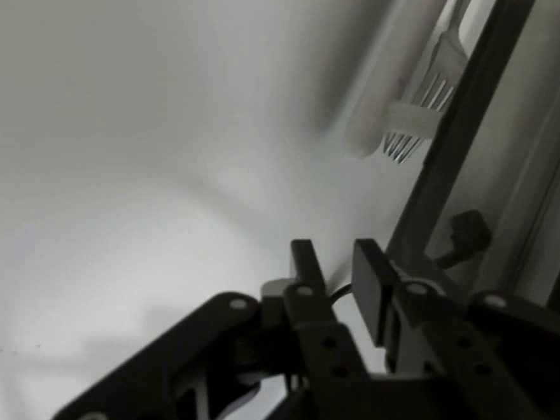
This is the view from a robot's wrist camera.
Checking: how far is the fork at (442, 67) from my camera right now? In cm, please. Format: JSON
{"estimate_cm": 25.4}
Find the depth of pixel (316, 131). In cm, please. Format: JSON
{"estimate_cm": 22.0}
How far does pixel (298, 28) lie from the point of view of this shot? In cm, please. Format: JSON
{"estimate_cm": 20.3}
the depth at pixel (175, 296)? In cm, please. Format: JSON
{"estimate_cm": 19.1}
